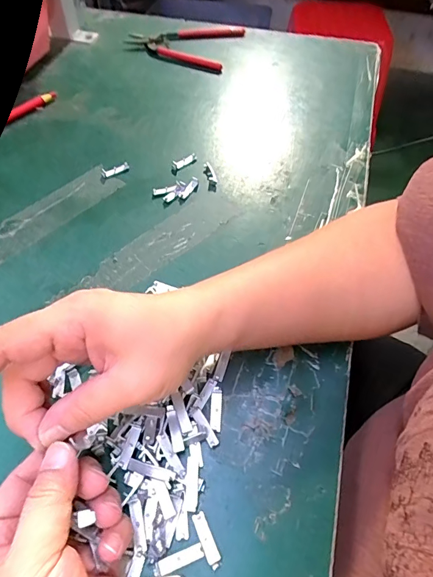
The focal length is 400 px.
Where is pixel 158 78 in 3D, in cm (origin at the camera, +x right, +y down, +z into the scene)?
(-7.4, -27.0, 50.9)

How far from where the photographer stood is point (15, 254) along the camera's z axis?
1.151 ft

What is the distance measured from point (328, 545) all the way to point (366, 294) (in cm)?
15.1

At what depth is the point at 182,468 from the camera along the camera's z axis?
0.809 feet

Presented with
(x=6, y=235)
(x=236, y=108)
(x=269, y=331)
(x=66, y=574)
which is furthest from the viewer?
(x=236, y=108)

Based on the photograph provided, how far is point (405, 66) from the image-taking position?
6.670 feet

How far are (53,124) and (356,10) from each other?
1.136 metres

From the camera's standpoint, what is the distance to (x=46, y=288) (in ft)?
1.094

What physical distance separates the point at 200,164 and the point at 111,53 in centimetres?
27.0

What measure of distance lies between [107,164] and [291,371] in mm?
287

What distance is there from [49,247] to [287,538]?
292 mm

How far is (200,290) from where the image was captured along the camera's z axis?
23.7 centimetres

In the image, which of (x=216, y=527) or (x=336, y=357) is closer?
(x=216, y=527)

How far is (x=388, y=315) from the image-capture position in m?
0.270

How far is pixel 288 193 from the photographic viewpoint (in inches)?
15.41

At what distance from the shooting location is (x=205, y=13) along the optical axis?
1.644 m

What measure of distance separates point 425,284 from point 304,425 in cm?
12.3

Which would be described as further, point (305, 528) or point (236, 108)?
point (236, 108)

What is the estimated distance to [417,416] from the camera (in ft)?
0.722

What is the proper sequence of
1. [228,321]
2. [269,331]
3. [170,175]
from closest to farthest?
[228,321], [269,331], [170,175]

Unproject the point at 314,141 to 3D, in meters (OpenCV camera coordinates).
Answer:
(0.110, -0.163, 0.442)

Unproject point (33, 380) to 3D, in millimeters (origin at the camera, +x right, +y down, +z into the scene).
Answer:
(-93, 47, 201)

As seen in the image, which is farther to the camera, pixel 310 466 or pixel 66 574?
pixel 310 466
